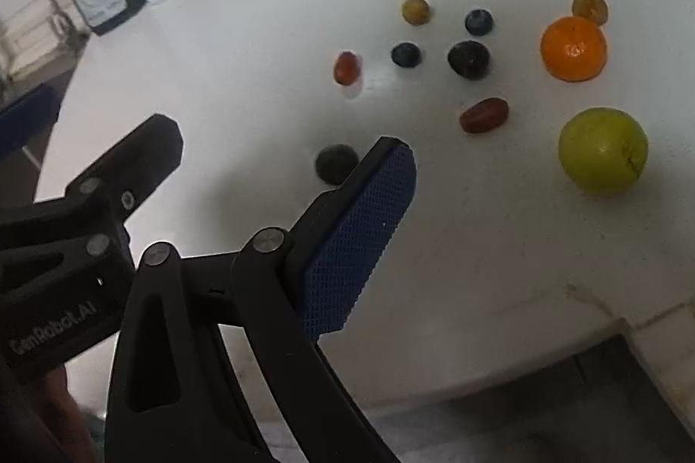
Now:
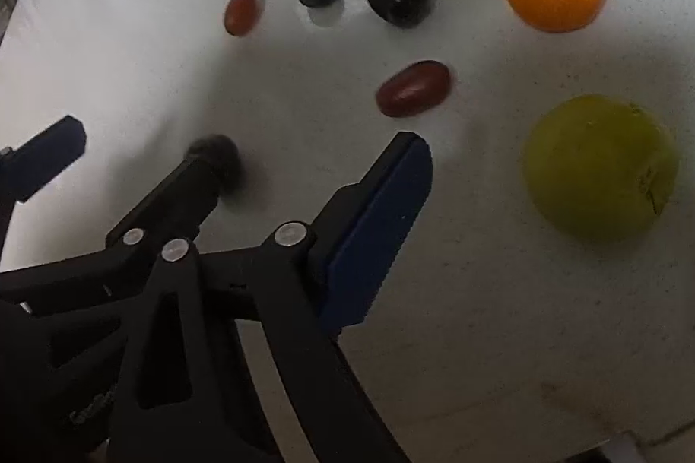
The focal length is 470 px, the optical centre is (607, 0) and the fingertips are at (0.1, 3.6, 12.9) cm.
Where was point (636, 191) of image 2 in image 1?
[622, 156]
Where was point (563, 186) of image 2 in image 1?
[579, 161]
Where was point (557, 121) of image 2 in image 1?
[577, 121]
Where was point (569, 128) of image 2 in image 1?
[582, 126]
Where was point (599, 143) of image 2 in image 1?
[599, 132]
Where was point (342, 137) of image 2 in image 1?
[433, 146]
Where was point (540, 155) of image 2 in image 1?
[565, 144]
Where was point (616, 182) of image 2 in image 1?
[609, 155]
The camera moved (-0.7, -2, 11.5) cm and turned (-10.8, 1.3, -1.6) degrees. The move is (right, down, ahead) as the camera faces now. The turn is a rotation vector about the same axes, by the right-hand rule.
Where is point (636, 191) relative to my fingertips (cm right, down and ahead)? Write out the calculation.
In image 1: (622, 156)
Lens distortion: small
Corrected for the turn = (622, 156) rotated by (10.8, -1.3, 1.6) degrees = (608, 63)
Shift in y = 63 - 191 = -128 px
Pixels from centre = 63 - 0 = 63 px
Depth = (focal length × move down - pixels from centre × move ahead) / shift = (470 × (-2) - 63 × 11.5) / (-128) = (-940 - 724.5) / (-128) = -1664.5 / (-128) = 13.0 cm
Right of the camera ≈ 0.9 cm
Down from the camera ≈ 5.6 cm
From the fingertips = (right, down, depth) - fingertips = (0.9, 5.6, 13.0) - (0.1, 3.6, 12.9) = (0.8, 2.0, 0.1) cm
Between the fingers? no
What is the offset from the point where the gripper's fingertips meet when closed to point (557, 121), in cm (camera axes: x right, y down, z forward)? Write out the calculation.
In image 1: (577, 121)
Lens distortion: small
Corrected for the turn = (577, 121) rotated by (10.8, -1.3, 1.6) degrees = (565, 29)
Shift in y = 29 - 121 = -92 px
Pixels from centre = 29 - 0 = 29 px
Depth = (focal length × move down - pixels from centre × move ahead) / shift = (470 × (-2) - 29 × 11.5) / (-92) = (-940 - 333.5) / (-92) = -1273.5 / (-92) = 13.8 cm
Right of the camera ≈ -1.5 cm
Down from the camera ≈ 3.7 cm
From the fingertips = (right, down, depth) - fingertips = (-1.5, 3.7, 13.8) - (0.1, 3.6, 12.9) = (-1.6, 0.1, 0.9) cm
Between the fingers? maybe
